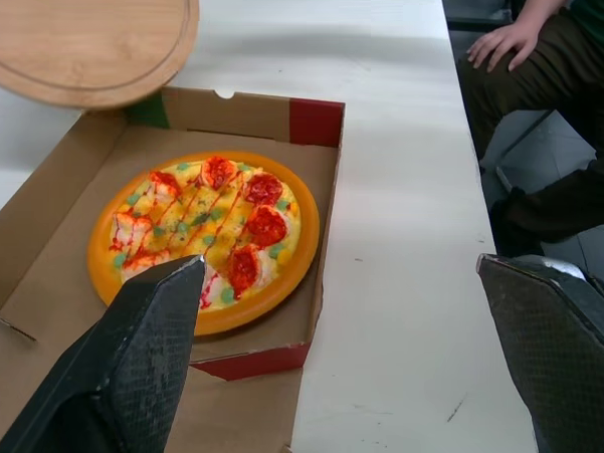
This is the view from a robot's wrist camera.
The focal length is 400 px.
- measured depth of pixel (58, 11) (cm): 30.5
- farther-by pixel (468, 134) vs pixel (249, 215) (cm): 10.0
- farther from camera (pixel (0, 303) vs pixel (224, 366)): pixel (0, 303)
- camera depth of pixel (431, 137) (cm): 38.3
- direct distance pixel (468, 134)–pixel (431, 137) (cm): 3.9
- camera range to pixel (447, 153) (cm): 36.9
